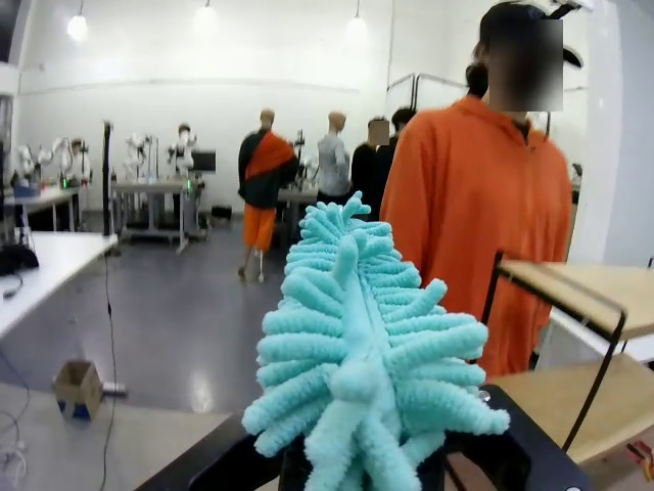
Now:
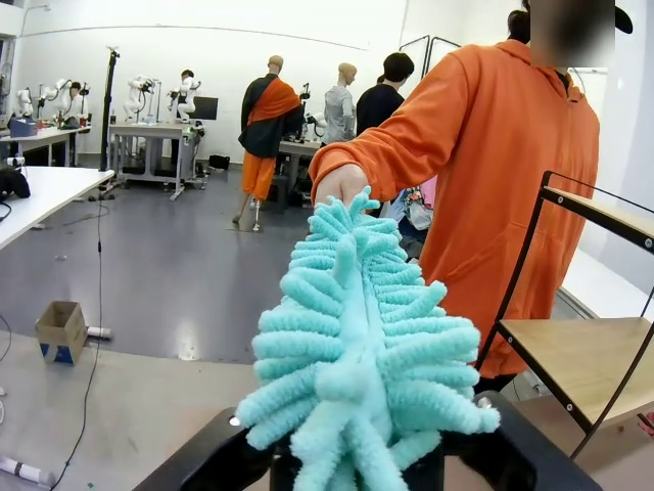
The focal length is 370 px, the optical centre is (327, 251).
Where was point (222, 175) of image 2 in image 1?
[225, 225]
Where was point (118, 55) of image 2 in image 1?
[111, 128]
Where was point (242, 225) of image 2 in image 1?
[248, 275]
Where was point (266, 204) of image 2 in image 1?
[269, 252]
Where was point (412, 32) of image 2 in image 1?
[398, 70]
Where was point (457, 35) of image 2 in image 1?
[442, 69]
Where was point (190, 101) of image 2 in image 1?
[188, 156]
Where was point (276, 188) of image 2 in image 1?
[278, 236]
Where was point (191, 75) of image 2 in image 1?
[187, 129]
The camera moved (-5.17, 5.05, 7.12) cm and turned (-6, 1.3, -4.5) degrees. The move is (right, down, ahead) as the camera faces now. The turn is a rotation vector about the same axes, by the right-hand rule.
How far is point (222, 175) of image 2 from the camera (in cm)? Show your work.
Same point in image 1: (225, 225)
Lens distortion: small
Corrected for the turn = (225, 225) rotated by (6, -1.3, 4.5) degrees = (218, 177)
Disparity in x = 218 - 222 = -4 px, too small to triangulate
Depth by eye ~ 568.0 cm
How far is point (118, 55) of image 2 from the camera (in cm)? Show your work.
Same point in image 1: (111, 128)
Lens distortion: too large to triangulate
Depth by eye ~ 130.2 cm
